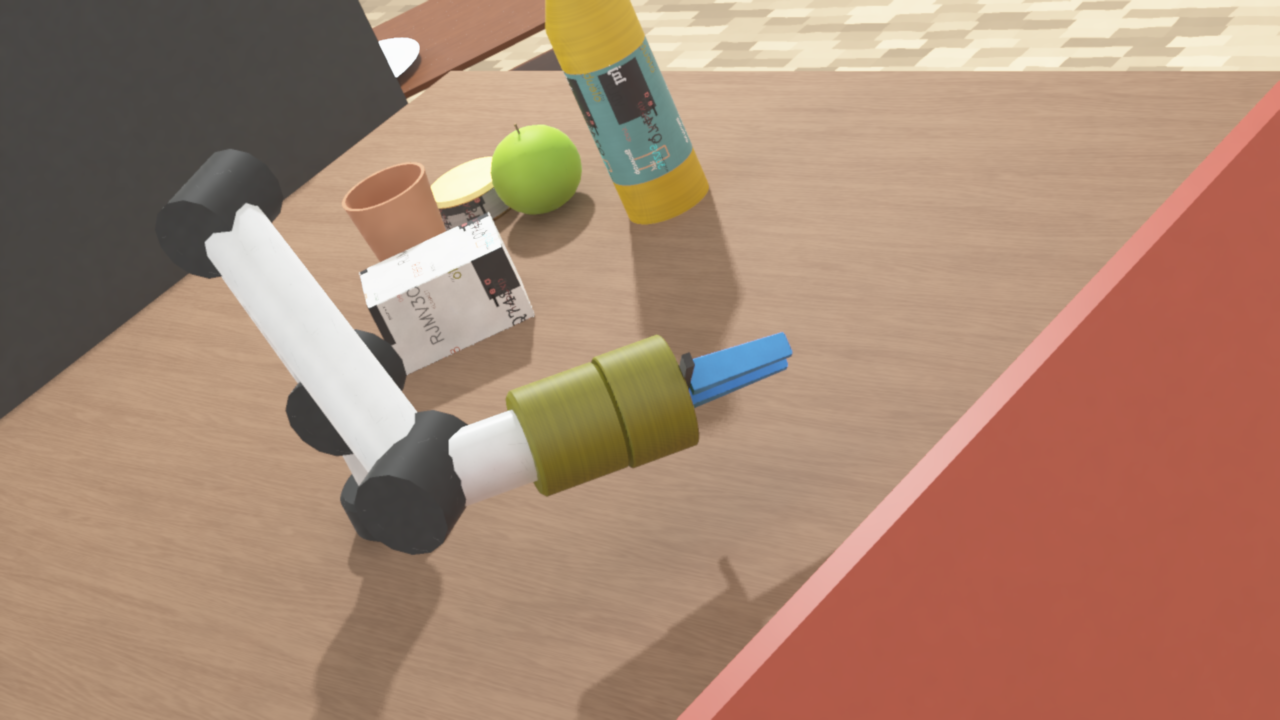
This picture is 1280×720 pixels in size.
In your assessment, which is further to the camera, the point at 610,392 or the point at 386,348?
the point at 386,348

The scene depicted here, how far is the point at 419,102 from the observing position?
258.3cm

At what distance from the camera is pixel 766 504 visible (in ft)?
5.403

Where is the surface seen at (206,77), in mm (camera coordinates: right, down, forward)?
(-456, -297, 2559)

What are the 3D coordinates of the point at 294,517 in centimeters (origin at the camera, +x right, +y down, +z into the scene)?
(-27.0, 12.3, 189.7)

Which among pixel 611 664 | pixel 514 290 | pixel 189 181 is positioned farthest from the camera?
pixel 514 290

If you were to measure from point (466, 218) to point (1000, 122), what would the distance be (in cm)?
51.3

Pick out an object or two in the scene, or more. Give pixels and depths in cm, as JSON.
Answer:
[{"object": "box", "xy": [446, 294], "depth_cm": 201.0}]

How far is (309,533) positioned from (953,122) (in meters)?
0.637

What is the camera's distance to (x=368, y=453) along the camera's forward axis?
1578 millimetres

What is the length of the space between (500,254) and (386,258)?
15.8 centimetres

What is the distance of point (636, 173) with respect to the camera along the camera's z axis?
2.073 meters

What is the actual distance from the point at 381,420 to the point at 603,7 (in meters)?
0.560

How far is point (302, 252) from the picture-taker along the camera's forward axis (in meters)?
2.354

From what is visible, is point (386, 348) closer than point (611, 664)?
No

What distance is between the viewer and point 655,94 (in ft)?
6.732

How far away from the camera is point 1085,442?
1442 mm

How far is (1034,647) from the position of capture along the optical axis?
142.5cm
